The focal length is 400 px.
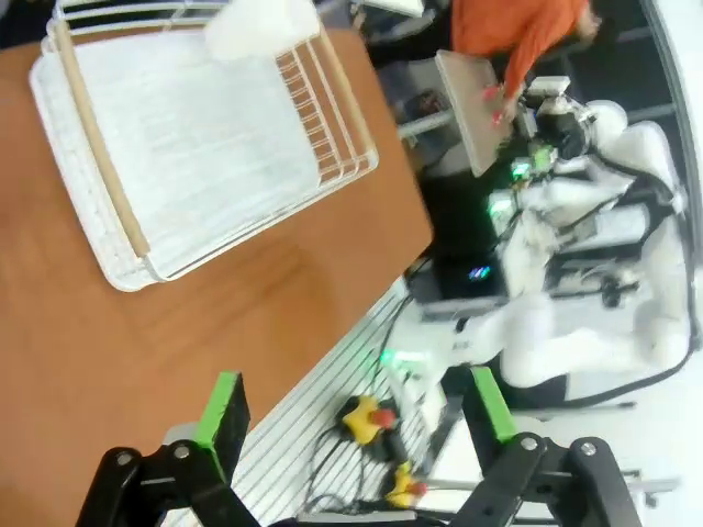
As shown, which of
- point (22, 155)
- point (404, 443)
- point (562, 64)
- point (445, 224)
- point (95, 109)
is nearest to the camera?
point (22, 155)

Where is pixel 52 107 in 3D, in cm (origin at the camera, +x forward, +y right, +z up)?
(33.3, -34.0, 18.5)

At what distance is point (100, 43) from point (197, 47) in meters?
0.163

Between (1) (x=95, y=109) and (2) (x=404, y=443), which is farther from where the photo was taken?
(2) (x=404, y=443)

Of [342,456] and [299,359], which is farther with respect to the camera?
[342,456]

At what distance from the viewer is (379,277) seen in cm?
83.0

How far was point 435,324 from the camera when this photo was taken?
957mm

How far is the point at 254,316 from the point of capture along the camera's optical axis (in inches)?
21.85

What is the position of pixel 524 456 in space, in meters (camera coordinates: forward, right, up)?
(0.094, 0.047, -0.051)

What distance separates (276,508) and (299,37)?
30.52 inches

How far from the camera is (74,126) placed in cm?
35.8

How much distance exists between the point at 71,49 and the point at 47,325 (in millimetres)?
269

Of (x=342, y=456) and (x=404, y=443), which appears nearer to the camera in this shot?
(x=342, y=456)

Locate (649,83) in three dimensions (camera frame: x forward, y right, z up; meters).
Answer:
(3.081, 3.220, 2.004)

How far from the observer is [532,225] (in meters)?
2.279

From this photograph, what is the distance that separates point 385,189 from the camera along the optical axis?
90.0 centimetres

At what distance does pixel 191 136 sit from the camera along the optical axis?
498mm

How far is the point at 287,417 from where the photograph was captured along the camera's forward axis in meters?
0.690

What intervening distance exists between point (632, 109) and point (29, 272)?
192.46 inches

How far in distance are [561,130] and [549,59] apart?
4028 mm

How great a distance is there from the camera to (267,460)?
630 mm

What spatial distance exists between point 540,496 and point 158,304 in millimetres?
447

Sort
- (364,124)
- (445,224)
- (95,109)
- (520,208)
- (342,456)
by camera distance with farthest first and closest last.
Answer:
(445,224), (520,208), (342,456), (364,124), (95,109)
